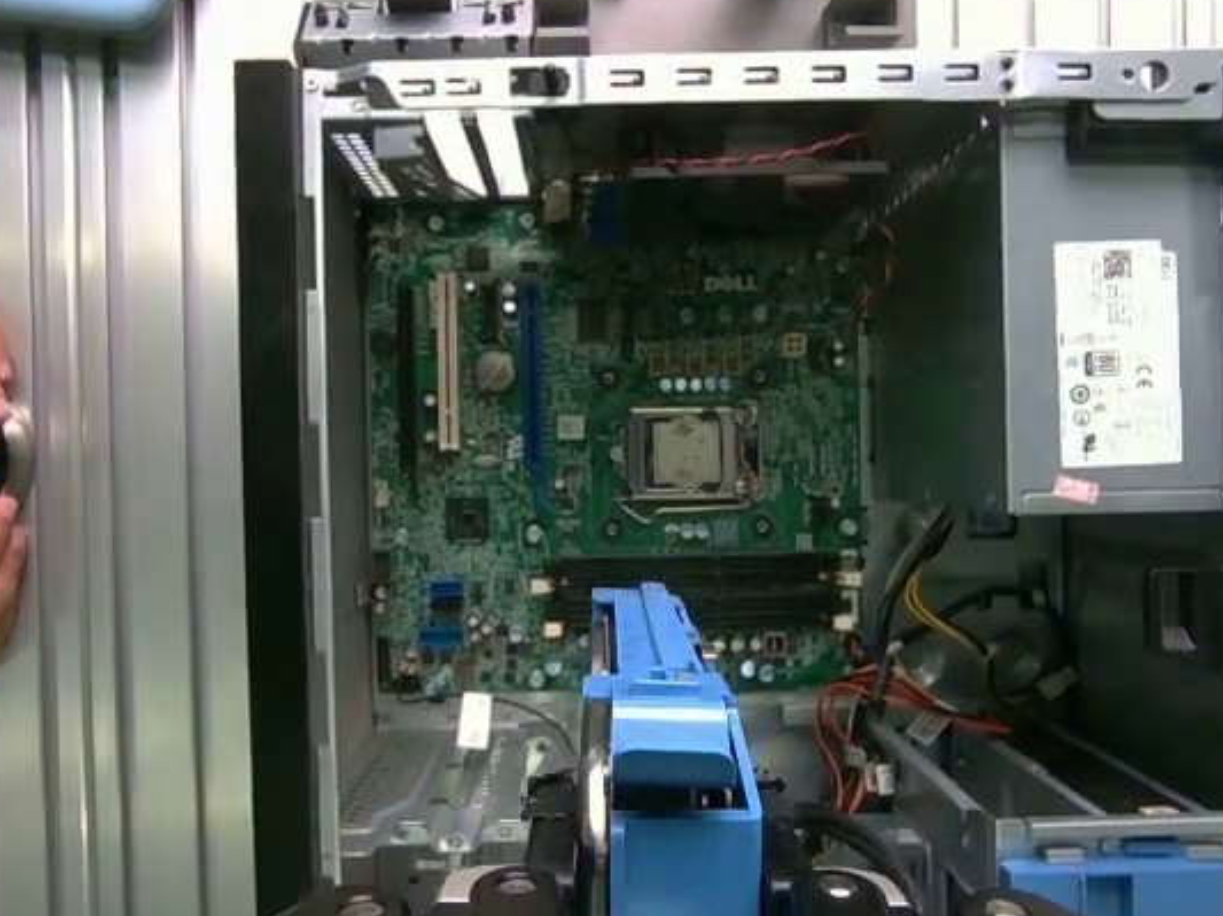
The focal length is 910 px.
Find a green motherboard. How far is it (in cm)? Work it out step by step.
Pixel: (604, 416)
Edge pixels: (373, 448), (862, 444)
Apparent span = √((862 - 373)² + (448 - 444)²) = 489 px
Real span ≈ 24.5 cm
Distance = focal length × real span / apparent span = 910 × 24.5 / 489 = 45.6 cm
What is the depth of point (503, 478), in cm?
45.5
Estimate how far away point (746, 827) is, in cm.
12.8
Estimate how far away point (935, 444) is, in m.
0.382
